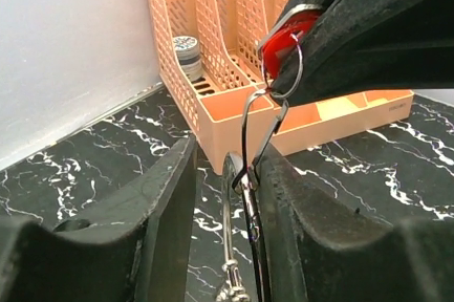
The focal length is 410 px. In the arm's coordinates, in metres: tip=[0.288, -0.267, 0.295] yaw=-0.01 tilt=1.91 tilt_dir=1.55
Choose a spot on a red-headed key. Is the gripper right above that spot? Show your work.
Red-headed key: pixel (280, 51)
Where the gripper would land: below the image
Gap right in the image: about 0.018 m
Gap up in the image: about -0.013 m (measured in the arm's xy plane; from this camera angle, the point appears above the landing spot)
Image right, in the arm's axes = (cos(yaw), sin(yaw)) = (cos(-0.01), sin(-0.01)) = (1.000, -0.010)
Image up, in the arm's axes = (-sin(yaw), cos(yaw)) = (0.010, 1.000)
Move = gap right * image right + gap up * image up = 0.018 * (1.000, -0.010) + (-0.013) * (0.010, 1.000) = (0.018, -0.013) m
Goal = tip + move = (0.288, -0.267) + (0.018, -0.013) = (0.306, -0.280) m
Length of the move = sqrt(0.018^2 + (-0.013)^2) = 0.022 m
Lined up (within 0.02 m)? 0.022 >= 0.02, so no
